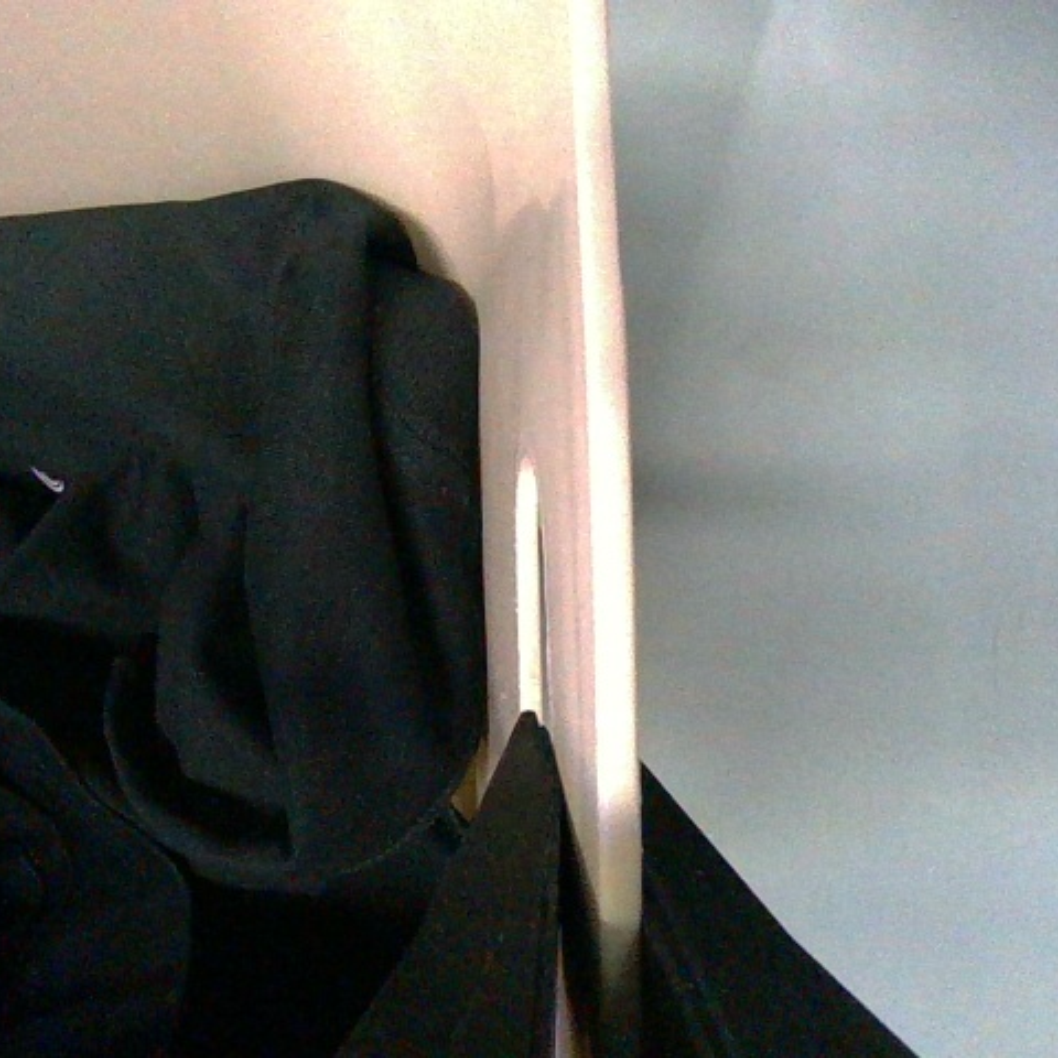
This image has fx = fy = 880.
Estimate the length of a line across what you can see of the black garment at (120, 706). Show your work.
Physical size ≈ 19.3 cm
Endpoints: (107, 211), (128, 989)
Apparent size = √((128 − 107)² + (989 − 211)²) = 778 px
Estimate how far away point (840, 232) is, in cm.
30.4
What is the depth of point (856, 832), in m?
0.31
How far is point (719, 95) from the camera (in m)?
0.30
